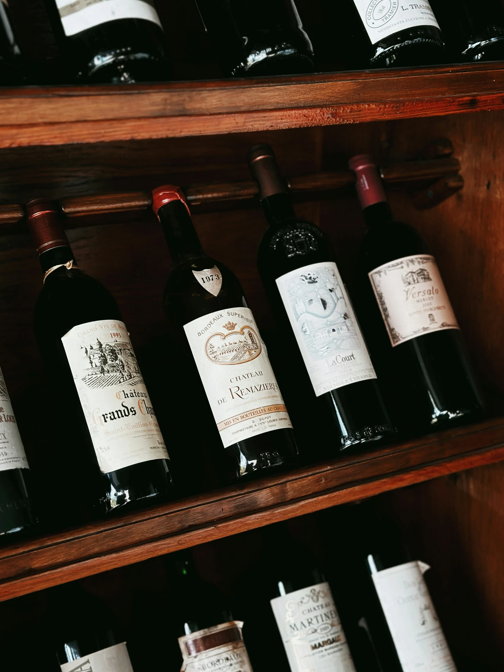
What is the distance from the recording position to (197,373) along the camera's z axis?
2.69ft

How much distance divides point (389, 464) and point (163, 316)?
18.5 inches

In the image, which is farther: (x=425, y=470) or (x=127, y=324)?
(x=127, y=324)

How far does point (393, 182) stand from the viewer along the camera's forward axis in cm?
111

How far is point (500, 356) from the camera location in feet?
3.56

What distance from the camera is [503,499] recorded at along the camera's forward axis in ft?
3.53

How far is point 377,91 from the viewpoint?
77 cm

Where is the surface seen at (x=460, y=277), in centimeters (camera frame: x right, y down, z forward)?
(37, -10, 114)

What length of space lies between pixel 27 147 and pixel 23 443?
1.40 ft

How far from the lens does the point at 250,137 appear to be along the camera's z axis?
1.08m

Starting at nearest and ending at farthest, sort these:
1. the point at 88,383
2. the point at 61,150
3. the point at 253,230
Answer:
the point at 88,383, the point at 61,150, the point at 253,230

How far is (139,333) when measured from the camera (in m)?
1.09

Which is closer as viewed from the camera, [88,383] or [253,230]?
[88,383]

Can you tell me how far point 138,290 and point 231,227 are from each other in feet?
0.69

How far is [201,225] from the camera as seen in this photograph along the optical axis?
3.77 ft

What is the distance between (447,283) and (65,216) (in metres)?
0.68

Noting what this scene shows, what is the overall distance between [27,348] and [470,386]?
0.68 m

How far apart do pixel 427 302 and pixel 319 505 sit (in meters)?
0.34

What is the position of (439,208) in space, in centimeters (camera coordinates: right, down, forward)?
(34, -23, 117)

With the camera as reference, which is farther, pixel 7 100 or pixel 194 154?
pixel 194 154

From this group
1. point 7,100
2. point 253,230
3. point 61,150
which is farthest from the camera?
point 253,230

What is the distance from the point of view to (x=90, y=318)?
807 mm

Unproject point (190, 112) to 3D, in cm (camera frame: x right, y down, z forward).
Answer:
(-7, -25, 70)
